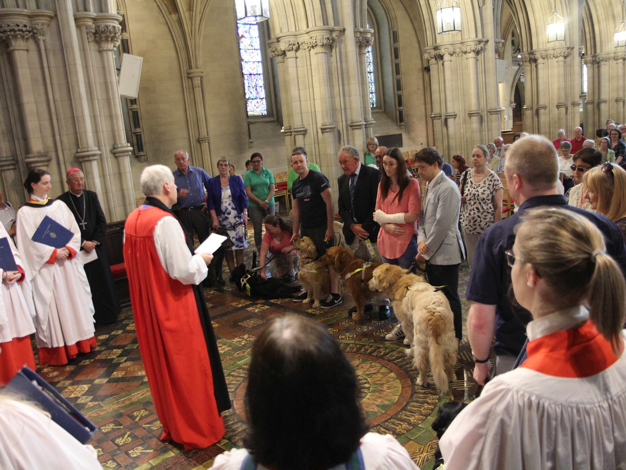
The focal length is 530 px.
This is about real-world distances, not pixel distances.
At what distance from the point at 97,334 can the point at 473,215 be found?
4.28 meters

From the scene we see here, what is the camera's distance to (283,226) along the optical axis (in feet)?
22.5

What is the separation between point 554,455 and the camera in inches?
52.3

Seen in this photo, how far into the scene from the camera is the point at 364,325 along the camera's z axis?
5428 millimetres

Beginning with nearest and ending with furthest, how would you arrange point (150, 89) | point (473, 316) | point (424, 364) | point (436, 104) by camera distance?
point (473, 316) → point (424, 364) → point (150, 89) → point (436, 104)

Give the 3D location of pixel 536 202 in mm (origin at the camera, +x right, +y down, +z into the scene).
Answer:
(928, -135, 2240)

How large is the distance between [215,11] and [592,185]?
1389cm

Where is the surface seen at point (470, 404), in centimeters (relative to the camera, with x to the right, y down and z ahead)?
(40, 43, 136)

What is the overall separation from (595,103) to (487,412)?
25.4 metres

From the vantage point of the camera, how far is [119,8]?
13057 millimetres

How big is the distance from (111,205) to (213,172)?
777 centimetres

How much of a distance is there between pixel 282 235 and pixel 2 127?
3686 mm

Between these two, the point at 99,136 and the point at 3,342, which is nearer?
the point at 3,342

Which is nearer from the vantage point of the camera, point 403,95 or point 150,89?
point 150,89

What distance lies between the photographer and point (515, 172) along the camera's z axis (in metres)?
2.30

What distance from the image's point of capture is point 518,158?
229cm

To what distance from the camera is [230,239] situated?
7.48m

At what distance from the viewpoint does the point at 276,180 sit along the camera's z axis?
565 inches

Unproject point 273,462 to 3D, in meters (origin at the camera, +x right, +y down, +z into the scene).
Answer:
(-0.08, 0.46, 1.09)

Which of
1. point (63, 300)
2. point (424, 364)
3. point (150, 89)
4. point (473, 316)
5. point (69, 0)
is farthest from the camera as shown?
point (150, 89)

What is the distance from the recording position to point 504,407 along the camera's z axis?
1.31m

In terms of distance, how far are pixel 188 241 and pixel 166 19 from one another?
12089 mm
